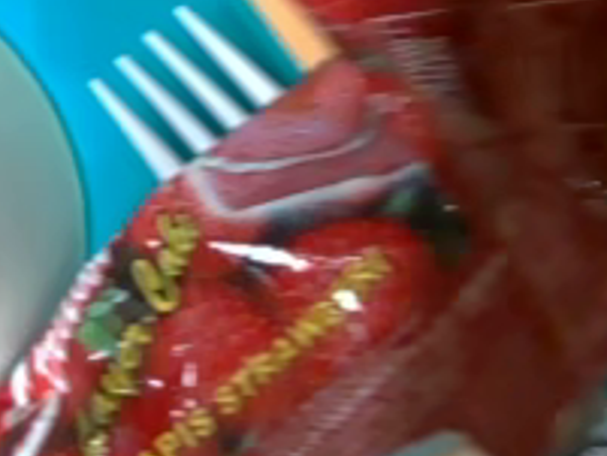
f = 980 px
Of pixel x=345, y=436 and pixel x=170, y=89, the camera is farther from pixel x=170, y=89.
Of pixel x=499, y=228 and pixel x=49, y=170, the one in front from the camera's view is pixel x=499, y=228.
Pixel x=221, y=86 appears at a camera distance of 13.8 centimetres.
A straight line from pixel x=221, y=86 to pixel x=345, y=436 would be 5.8 centimetres long.
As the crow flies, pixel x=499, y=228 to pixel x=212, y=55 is 5.5 centimetres.
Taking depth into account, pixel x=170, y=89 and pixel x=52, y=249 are 2.9 centimetres apart.
